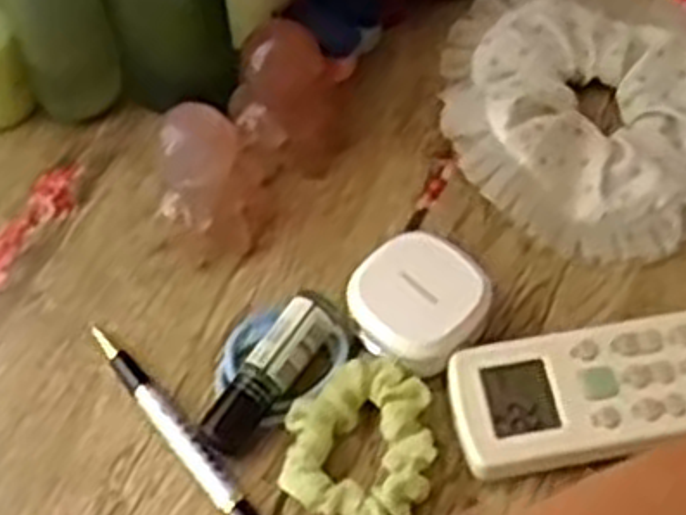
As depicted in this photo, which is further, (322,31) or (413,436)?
(322,31)

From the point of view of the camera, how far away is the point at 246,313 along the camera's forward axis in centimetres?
50.0

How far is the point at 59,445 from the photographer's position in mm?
477

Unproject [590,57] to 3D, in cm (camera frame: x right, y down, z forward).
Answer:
(11.3, -9.1, 55.0)

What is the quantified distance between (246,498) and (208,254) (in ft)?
0.360

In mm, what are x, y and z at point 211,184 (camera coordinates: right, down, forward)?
(-53, -30, 489)

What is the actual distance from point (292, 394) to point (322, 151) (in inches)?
4.70

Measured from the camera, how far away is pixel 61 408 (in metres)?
0.484

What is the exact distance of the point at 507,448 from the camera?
0.447m

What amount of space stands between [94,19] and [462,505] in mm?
251

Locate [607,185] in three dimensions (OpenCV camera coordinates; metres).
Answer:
(0.112, -0.030, 0.511)

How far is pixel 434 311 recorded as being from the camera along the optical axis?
1.538ft

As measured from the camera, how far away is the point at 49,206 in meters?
0.533

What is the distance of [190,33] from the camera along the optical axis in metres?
0.518

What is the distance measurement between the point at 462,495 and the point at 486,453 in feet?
0.075

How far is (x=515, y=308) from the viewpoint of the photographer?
1.642 feet

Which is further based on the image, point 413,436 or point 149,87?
point 149,87

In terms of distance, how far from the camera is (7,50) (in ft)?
1.703

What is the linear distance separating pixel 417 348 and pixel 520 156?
9.7 cm

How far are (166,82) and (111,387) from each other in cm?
14.1

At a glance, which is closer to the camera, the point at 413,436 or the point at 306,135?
the point at 413,436
